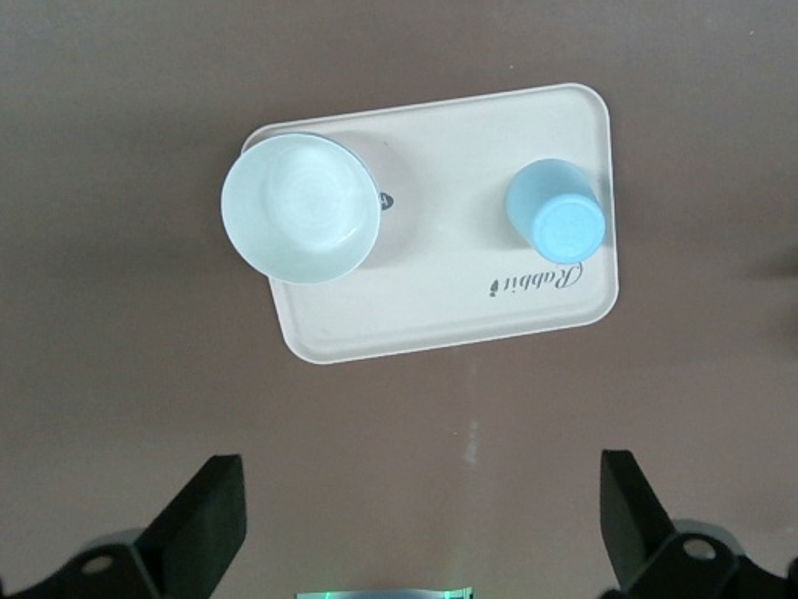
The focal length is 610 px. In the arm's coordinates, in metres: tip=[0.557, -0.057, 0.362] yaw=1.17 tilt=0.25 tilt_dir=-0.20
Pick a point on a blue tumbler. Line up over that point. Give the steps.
Blue tumbler: pixel (557, 212)
Spot straight below the gripper: (427, 165)
Offset right in the image ≈ 0.094 m
Offset up in the image ≈ -0.020 m
Image right, in the arm's axes = (cos(yaw), sin(yaw)) = (cos(1.17), sin(1.17)) = (0.390, 0.921)
Image up, in the arm's axes = (-sin(yaw), cos(yaw)) = (-0.921, 0.390)
Move = offset right × image right + offset up × image up = 0.094 × (0.390, 0.921) + (-0.020) × (-0.921, 0.390) = (0.055, 0.079) m
Target = tip + move = (0.557, -0.057) + (0.055, 0.079) = (0.612, 0.022) m
Length of the move = √(0.055² + 0.079²) = 0.096 m
Already lined up (within 0.02 m)? 0.096 ≥ 0.02, so no
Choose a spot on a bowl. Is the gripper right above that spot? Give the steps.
Bowl: pixel (301, 209)
Spot straight below the gripper: (427, 165)
Offset right in the image ≈ -0.107 m
Offset up in the image ≈ -0.030 m
Image right, in the arm's axes = (cos(yaw), sin(yaw)) = (cos(1.17), sin(1.17)) = (0.390, 0.921)
Image up, in the arm's axes = (-sin(yaw), cos(yaw)) = (-0.921, 0.390)
Move = offset right × image right + offset up × image up = -0.107 × (0.390, 0.921) + (-0.030) × (-0.921, 0.390) = (-0.014, -0.110) m
Target = tip + move = (0.557, -0.057) + (-0.014, -0.110) = (0.543, -0.167) m
Length of the move = √((-0.014)² + (-0.110)²) = 0.111 m
Lined up (within 0.02 m)? 0.111 ≥ 0.02, so no
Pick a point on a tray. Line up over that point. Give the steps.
Tray: pixel (428, 324)
Spot straight below the gripper: (427, 165)
Offset right in the image ≈ -0.005 m
Offset up in the image ≈ -0.150 m
Image right, in the arm's axes = (cos(yaw), sin(yaw)) = (cos(1.17), sin(1.17)) = (0.390, 0.921)
Image up, in the arm's axes = (-sin(yaw), cos(yaw)) = (-0.921, 0.390)
Move = offset right × image right + offset up × image up = -0.005 × (0.390, 0.921) + (-0.150) × (-0.921, 0.390) = (0.136, -0.063) m
Target = tip + move = (0.557, -0.057) + (0.136, -0.063) = (0.693, -0.120) m
Length of the move = √(0.136² + (-0.063)²) = 0.150 m
Already lined up (within 0.02 m)? 0.150 ≥ 0.02, so no
